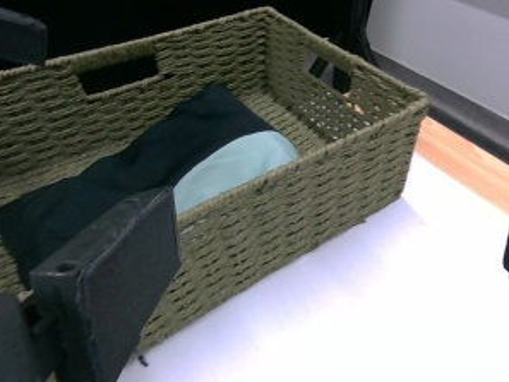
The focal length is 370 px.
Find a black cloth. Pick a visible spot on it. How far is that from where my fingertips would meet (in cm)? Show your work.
Where the fingertips would meet: at (338, 198), depth ≈ 11.2 cm
Black cloth: at (43, 218), depth ≈ 32.2 cm
Forward = object depth - fingertip depth = 32.2 - 11.2 = 21.0 cm
Right of the fingertips ≈ -24.0 cm
Down from the fingertips ≈ 3.0 cm
Total distance = sqrt(forward^2 + right^2 + down^2) = sqrt(21.0^2 + (-24.0)^2 + 3.0^2) = 32.0 cm
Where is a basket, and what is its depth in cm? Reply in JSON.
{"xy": [252, 228], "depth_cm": 26.6}
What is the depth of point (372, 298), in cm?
31.0
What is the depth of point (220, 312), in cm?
30.0
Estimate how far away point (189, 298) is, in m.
0.268
